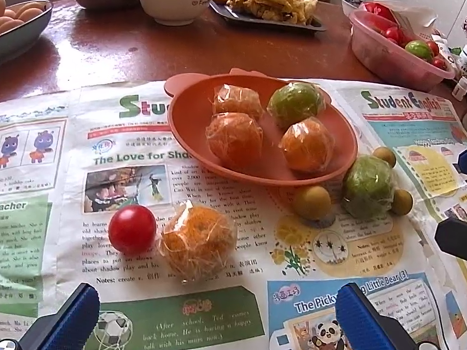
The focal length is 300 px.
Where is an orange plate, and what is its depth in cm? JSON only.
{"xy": [187, 127], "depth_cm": 21.8}
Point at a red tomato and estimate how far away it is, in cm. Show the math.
Position in the image: (133, 230)
Edges: (132, 204), (132, 255)
Span in pixels = 255 - 204 = 51 px
Actual span ≈ 2.9 cm
Distance = focal length · actual span / span in pixels = 300 · 2.9 / 51 = 17.1 cm
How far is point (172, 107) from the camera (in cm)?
21.4
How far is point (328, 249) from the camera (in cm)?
19.3
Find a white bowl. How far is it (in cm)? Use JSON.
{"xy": [175, 1], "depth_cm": 32.5}
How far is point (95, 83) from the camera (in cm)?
27.2
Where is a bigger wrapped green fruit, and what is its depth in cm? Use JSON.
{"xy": [368, 188], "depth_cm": 18.7}
